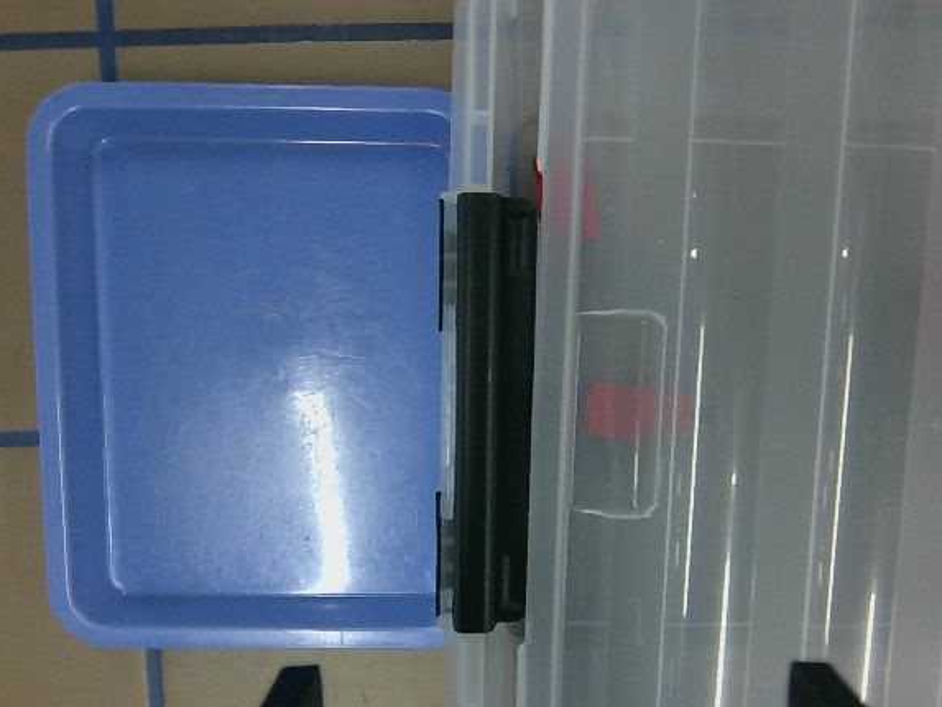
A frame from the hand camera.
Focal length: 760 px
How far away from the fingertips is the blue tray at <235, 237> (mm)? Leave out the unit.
383

